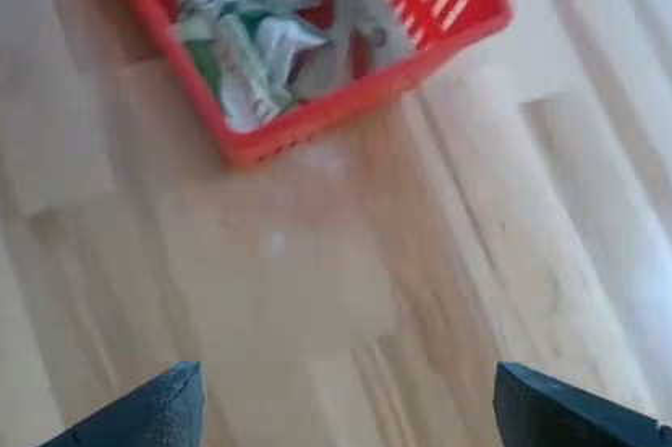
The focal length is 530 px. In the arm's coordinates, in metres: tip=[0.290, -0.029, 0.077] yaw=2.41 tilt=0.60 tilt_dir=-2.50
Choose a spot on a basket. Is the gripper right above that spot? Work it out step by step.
Basket: pixel (267, 55)
Going straight down, the gripper lands at: (304, 395)
Error right in the picture ~ -0.018 m
Error up in the picture ~ 0.119 m
Picture right, in the arm's axes = (cos(yaw), sin(yaw)) = (cos(2.41), sin(2.41)) = (-0.744, 0.668)
Picture up, in the arm's axes = (-sin(yaw), cos(yaw)) = (-0.668, -0.744)
Move = error right * picture right + error up * picture up = -0.018 * (-0.744, 0.668) + 0.119 * (-0.668, -0.744) = (-0.066, -0.101) m
New position = tip + move = (0.290, -0.029) + (-0.066, -0.101) = (0.224, -0.130) m
Length of the move = sqrt((-0.066)**2 + (-0.101)**2) = 0.121 m
Lined up (within 0.02 m)? 0.121 >= 0.02, so no
